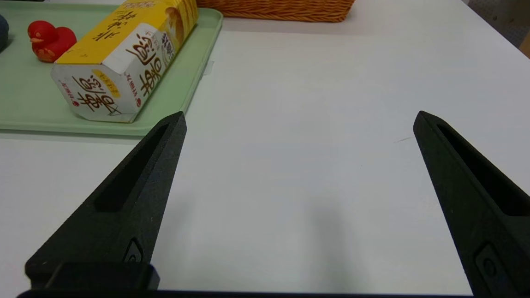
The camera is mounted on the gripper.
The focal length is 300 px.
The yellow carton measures 7.5 cm across.
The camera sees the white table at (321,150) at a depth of 25.5 cm.
